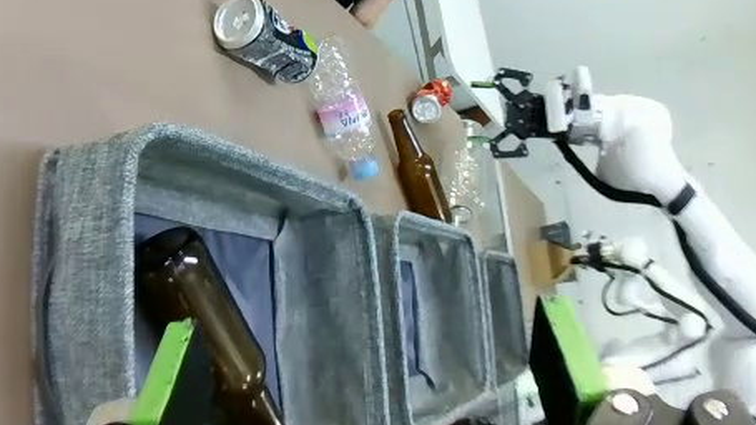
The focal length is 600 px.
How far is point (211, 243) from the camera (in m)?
0.45
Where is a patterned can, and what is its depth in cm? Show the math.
Position in the image: (251, 29)
Edge pixels: (246, 62), (281, 18)
Span in pixels = √((281 − 246)² + (62 − 18)²) = 56 px
Actual span ≈ 5.1 cm
Distance from the camera = focal length × actual span ÷ span in pixels = 600 × 5.1 ÷ 56 = 54.6 cm
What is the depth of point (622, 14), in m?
3.14
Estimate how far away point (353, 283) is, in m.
0.50
